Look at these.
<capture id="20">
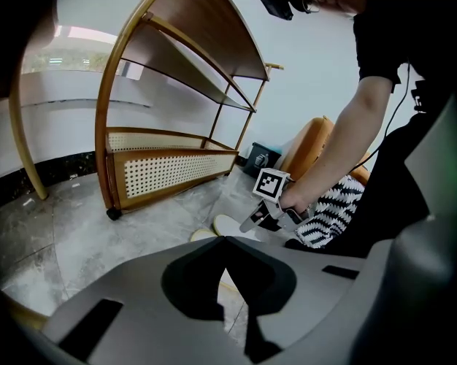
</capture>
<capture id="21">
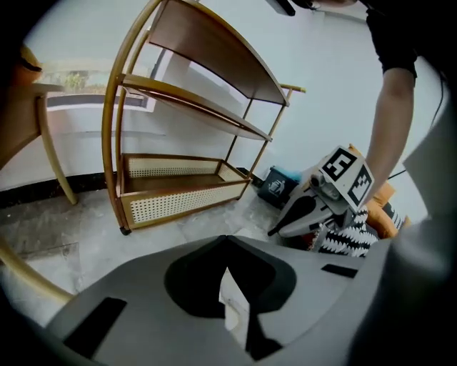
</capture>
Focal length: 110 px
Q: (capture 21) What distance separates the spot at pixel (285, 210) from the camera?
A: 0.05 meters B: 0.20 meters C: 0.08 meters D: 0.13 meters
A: B
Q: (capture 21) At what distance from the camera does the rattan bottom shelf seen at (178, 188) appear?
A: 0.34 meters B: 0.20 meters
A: A
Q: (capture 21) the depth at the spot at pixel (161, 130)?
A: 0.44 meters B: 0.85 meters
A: A
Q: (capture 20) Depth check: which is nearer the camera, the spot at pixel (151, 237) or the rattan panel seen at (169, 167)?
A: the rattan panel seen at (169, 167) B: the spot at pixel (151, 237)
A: B
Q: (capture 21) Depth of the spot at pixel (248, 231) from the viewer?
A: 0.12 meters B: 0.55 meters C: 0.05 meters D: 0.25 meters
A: B
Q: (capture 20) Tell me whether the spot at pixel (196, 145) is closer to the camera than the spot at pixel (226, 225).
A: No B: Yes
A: A
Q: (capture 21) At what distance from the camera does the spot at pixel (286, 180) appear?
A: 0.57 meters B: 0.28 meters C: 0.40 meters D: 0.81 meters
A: D
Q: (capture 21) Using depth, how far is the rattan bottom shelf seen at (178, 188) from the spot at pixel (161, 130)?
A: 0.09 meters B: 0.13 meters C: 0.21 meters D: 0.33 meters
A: D
